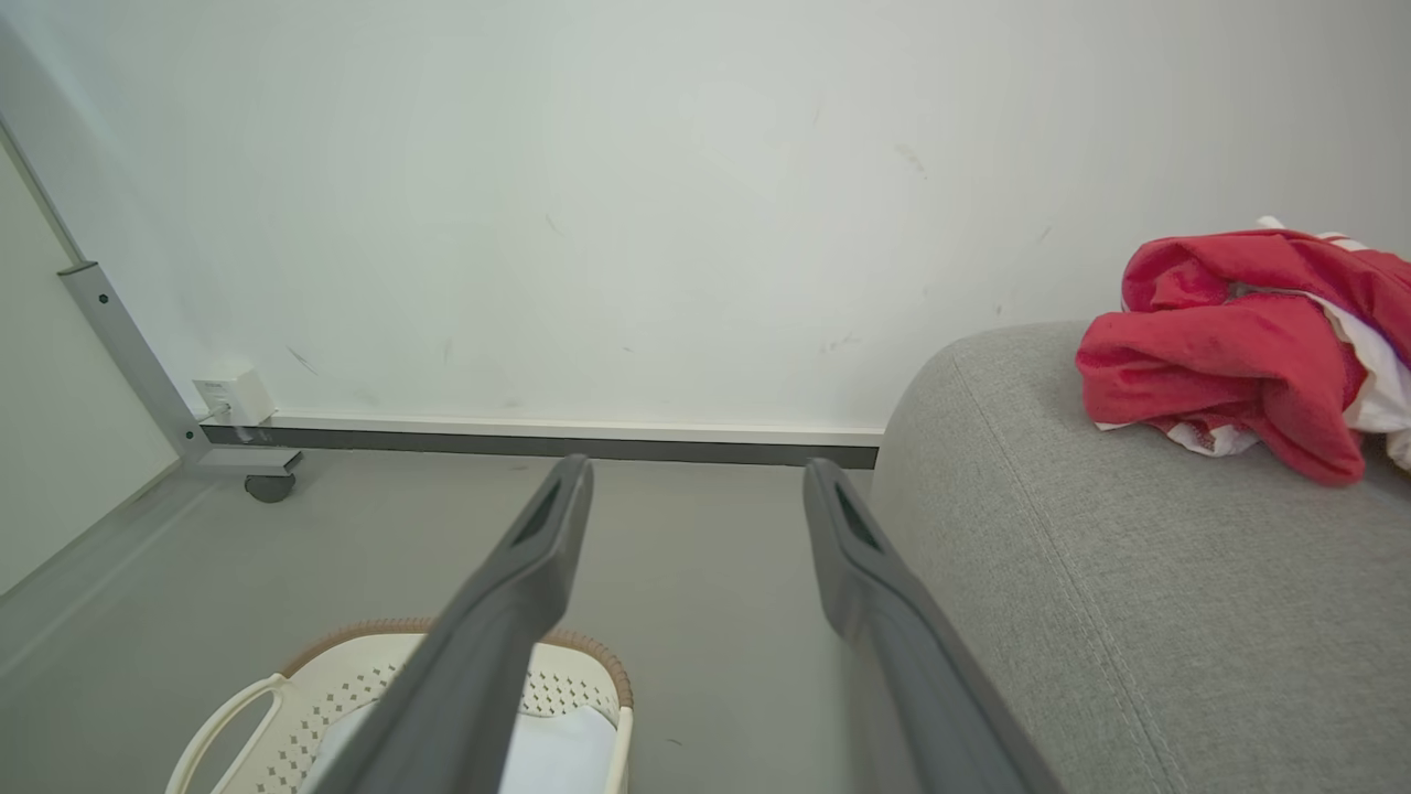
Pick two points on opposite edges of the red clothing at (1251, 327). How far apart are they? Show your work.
Physical size ≈ 10.1 cm
Endpoints: (1225, 425), (1278, 229)
Size in the image = √((1278 - 1225)² + (425 - 229)²) = 203 px
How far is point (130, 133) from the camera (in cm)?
66.4
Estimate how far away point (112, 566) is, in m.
0.716
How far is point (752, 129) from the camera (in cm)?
57.8
